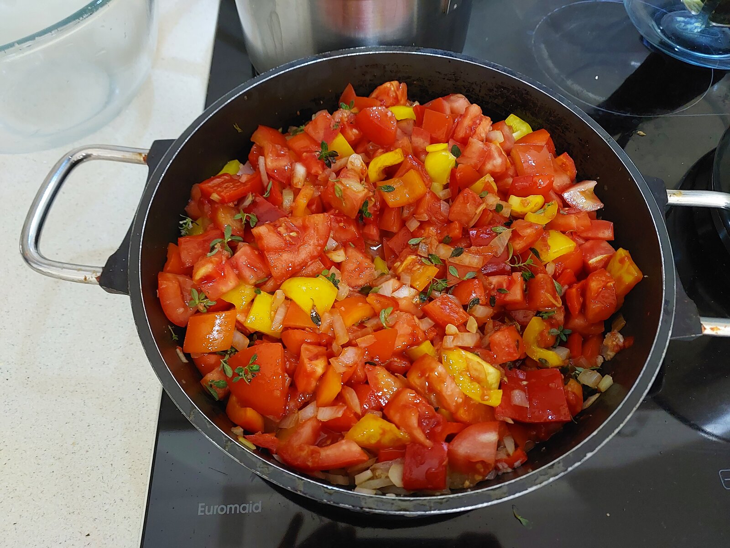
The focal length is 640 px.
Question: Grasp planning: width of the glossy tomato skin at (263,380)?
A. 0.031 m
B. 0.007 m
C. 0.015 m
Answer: A

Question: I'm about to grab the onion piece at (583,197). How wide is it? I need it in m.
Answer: 0.018 m.

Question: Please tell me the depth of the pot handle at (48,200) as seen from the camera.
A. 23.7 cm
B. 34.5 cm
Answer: B

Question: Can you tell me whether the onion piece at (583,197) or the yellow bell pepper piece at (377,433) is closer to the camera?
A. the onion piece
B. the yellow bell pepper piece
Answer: B

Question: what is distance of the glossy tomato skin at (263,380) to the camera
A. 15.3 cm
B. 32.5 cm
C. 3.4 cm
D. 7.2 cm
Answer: B

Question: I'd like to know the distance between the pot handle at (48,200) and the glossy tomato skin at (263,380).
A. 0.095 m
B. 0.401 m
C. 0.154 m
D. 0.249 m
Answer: C

